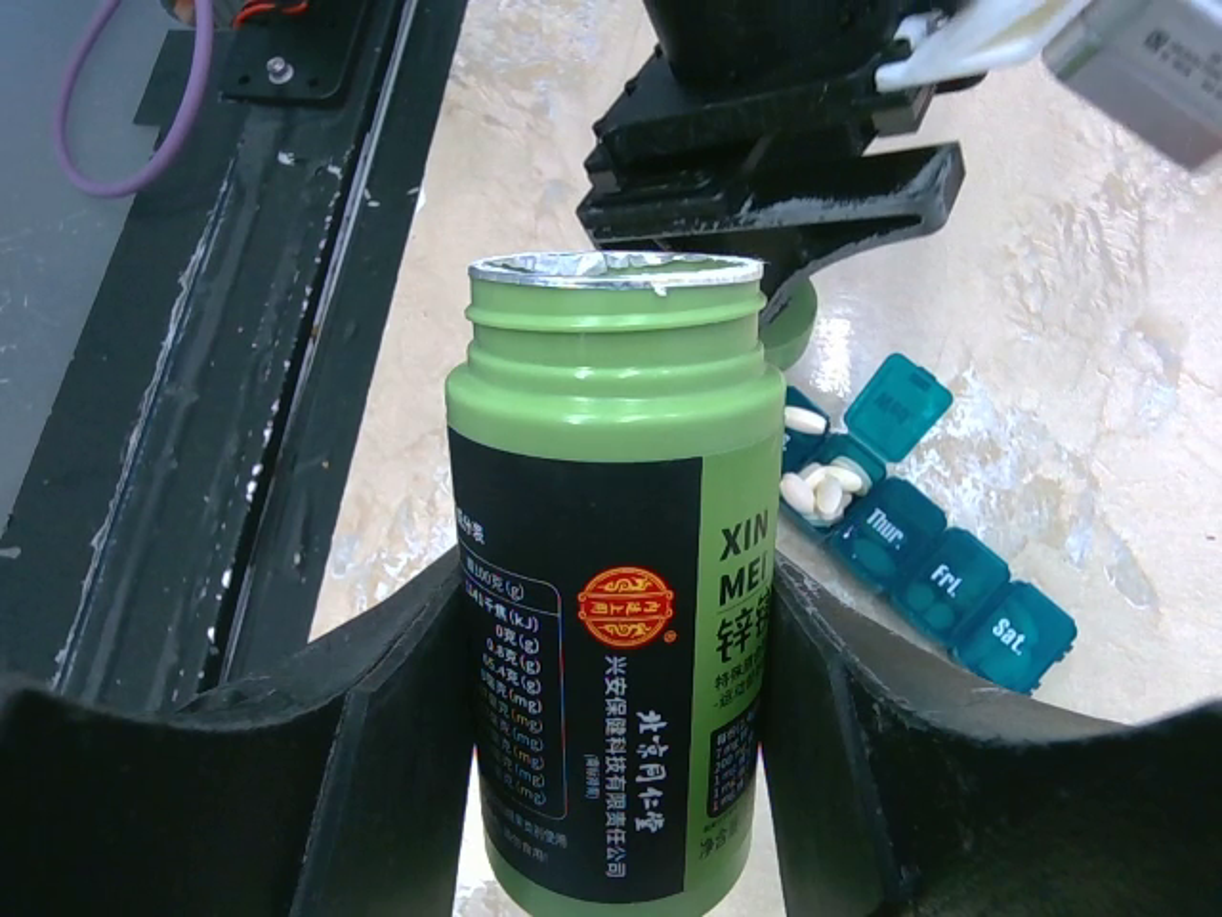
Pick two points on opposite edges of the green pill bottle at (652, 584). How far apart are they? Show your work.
Physical span ≈ 4.4 cm
Opposite edges: (464, 584), (770, 584)
Span in pixels = 770 − 464 = 306 px
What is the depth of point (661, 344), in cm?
8.9
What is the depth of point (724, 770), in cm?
11.3
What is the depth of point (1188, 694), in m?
0.277
